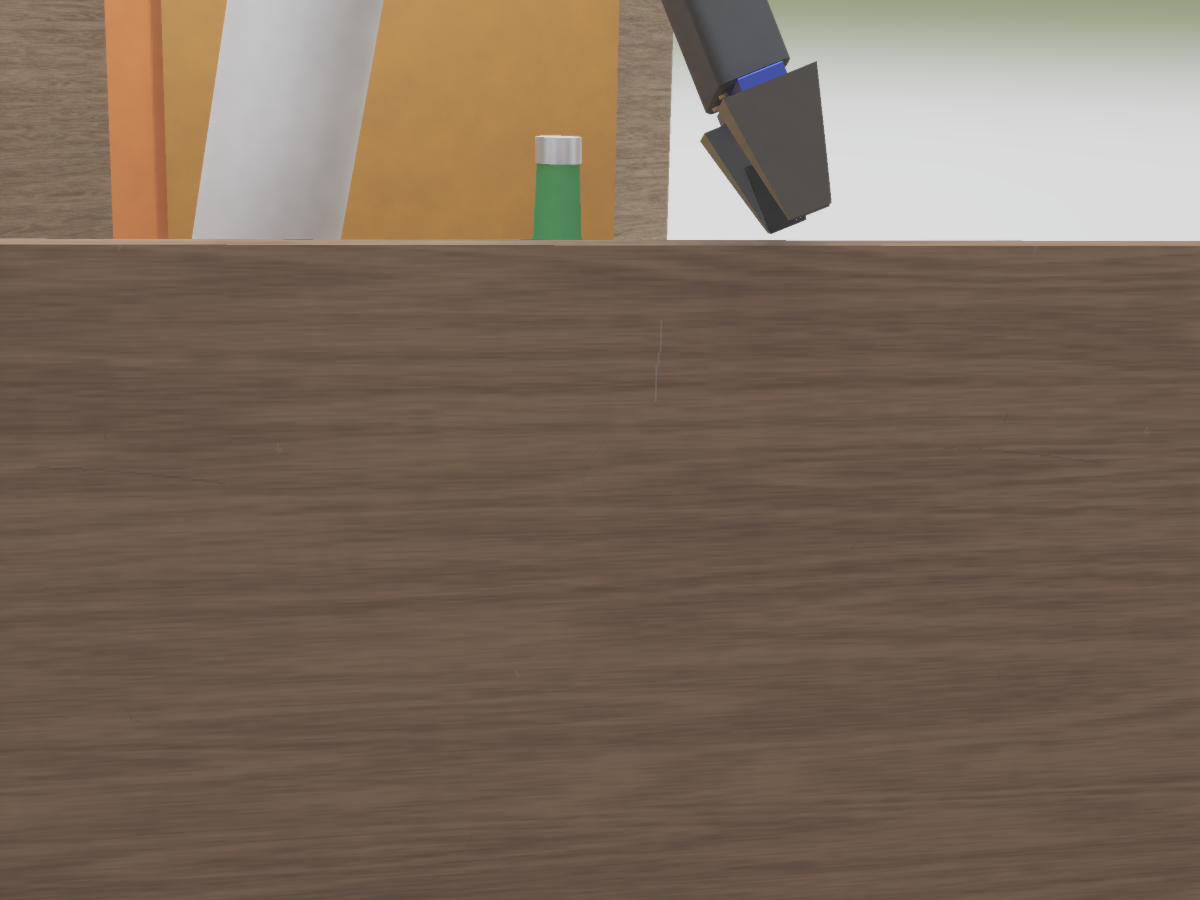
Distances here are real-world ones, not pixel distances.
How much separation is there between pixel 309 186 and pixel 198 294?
0.174 meters

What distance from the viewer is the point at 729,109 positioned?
61.5 centimetres

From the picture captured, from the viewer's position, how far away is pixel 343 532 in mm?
682

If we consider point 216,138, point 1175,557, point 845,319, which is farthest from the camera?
point 216,138

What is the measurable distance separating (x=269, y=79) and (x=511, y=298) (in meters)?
0.194

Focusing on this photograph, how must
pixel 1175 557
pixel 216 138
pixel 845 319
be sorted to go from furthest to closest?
1. pixel 216 138
2. pixel 1175 557
3. pixel 845 319

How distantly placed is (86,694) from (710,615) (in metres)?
0.244

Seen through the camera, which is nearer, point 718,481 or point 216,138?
point 718,481

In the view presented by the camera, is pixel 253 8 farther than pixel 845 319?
Yes

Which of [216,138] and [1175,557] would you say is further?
[216,138]

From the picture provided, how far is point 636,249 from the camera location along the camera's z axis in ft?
2.229

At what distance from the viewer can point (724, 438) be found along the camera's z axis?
0.703 metres

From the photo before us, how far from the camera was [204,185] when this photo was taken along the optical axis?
82.5 centimetres

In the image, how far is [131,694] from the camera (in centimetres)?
68.0

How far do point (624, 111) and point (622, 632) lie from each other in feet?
18.923

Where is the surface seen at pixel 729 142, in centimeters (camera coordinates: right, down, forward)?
(5.2, -12.2, 71.0)

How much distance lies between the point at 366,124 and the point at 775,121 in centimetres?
202.6

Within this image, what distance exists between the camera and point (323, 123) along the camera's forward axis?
804 millimetres

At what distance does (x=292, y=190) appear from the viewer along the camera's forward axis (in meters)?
0.811

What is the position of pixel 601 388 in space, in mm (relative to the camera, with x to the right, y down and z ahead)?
(1, -24, 689)

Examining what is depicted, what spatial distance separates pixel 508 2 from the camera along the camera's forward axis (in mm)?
2575

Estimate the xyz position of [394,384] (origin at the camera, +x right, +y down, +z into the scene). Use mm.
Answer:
(-78, -25, 673)

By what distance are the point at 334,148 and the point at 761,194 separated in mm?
216
